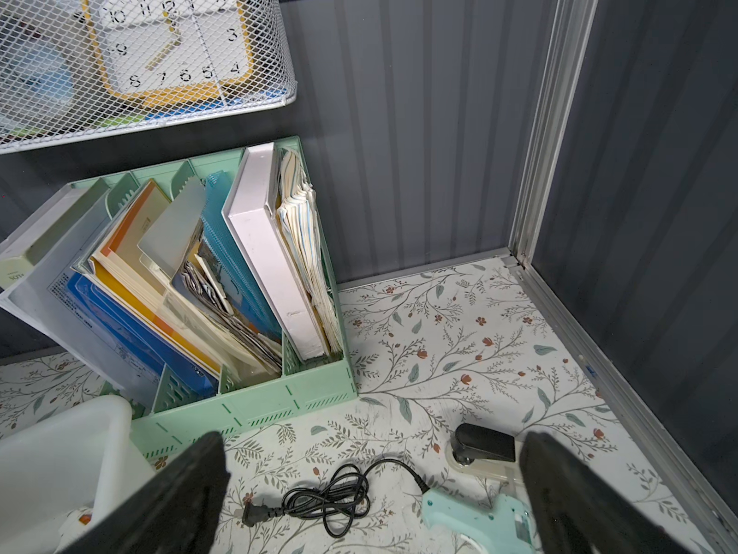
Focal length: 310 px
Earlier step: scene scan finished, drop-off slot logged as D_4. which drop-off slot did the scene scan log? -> The scene scan logged drop-off slot D_4.
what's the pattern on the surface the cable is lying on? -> It has a floral print with leafy stems and small reddish flowers on a white background.
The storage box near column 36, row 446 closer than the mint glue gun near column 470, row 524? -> No.
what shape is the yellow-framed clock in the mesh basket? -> Square with rounded corners
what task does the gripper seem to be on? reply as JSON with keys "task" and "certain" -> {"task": "reaching toward the items on the tabletop, possibly to pick up or tidy the corded mint tool", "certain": false}
